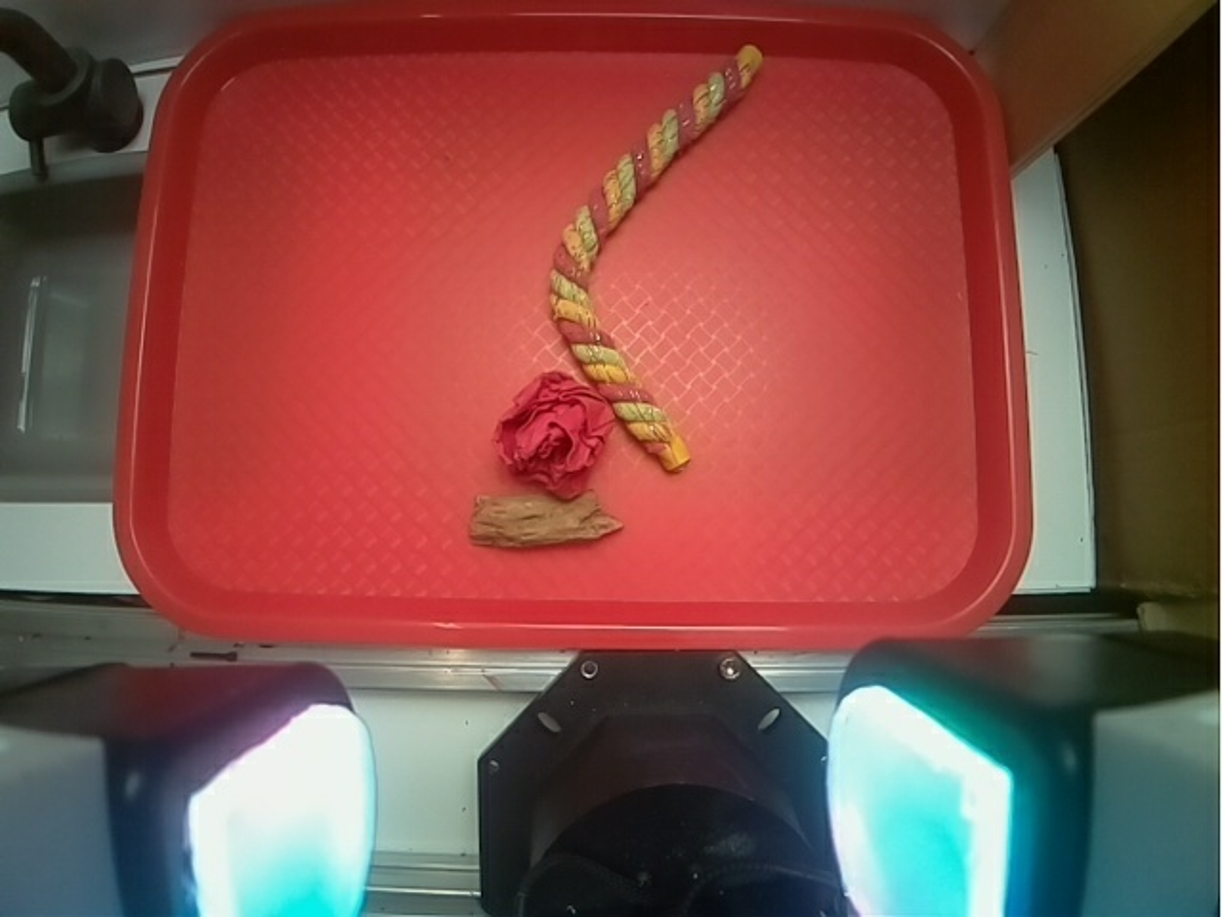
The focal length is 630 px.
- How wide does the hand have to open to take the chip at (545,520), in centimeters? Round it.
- 2 centimeters
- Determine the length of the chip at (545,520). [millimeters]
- 62 millimeters
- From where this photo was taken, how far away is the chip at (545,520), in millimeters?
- 268 millimeters
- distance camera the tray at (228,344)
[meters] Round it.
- 0.29 meters
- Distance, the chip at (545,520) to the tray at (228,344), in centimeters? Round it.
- 17 centimeters
